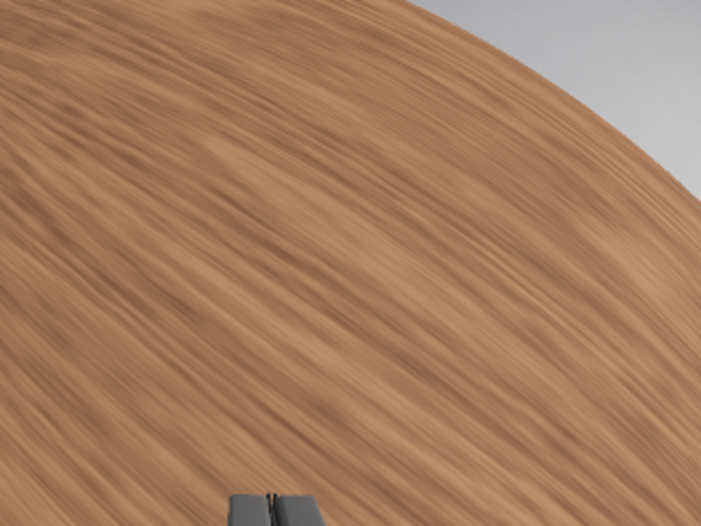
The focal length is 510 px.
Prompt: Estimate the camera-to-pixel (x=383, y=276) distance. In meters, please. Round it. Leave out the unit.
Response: 0.17

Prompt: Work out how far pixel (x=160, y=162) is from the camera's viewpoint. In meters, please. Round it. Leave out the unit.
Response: 0.18

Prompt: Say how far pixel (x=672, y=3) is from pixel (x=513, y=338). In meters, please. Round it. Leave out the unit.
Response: 1.70

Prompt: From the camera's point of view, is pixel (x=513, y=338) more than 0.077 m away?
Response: Yes

